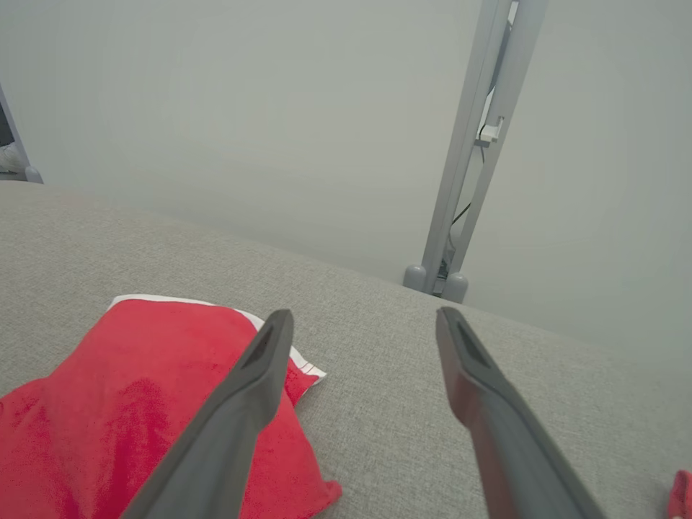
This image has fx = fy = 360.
The camera sees the point at 52,334 at a depth of 250 millimeters.
The distance between the lens and the point at 163,477 is 56 millimeters.
In this image, the depth of the point at 119,293 is roughly 297 millimeters.
The camera depth at the point at 97,397 is 144 millimeters.
The range from the camera to the point at 83,153 is 785 millimeters.
In camera coordinates, the point at 379,79 has a depth of 525 millimeters.
Relative to the camera, the point at 436,466 sits at a depth of 190 millimeters.
The point at 97,397 and the point at 379,79 sit about 514 millimeters from each other.
